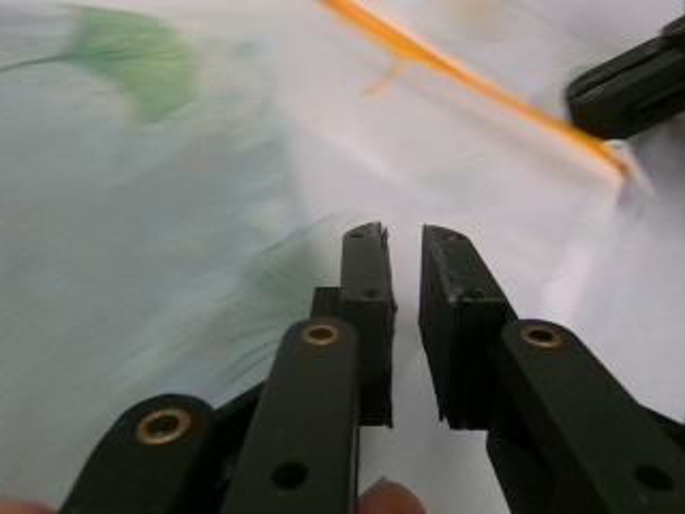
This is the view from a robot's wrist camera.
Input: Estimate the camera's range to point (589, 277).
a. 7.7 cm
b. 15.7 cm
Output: b
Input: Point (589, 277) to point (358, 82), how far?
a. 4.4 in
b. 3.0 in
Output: a
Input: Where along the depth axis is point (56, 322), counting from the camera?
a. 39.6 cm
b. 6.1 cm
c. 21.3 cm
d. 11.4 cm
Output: d
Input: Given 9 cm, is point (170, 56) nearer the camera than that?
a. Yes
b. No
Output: b
